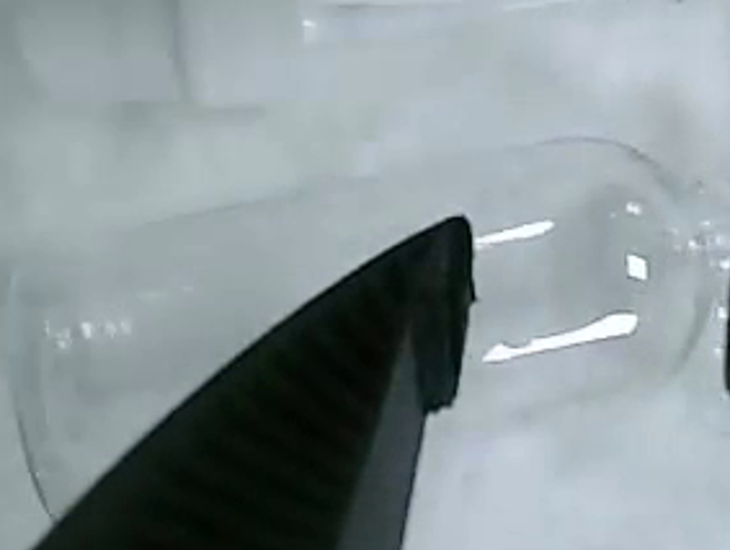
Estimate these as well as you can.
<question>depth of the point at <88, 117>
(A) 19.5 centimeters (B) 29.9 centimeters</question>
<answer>A</answer>
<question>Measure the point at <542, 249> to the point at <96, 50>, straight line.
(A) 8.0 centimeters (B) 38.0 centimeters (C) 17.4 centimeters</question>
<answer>A</answer>
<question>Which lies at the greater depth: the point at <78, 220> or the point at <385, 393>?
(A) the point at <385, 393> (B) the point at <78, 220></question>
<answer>B</answer>
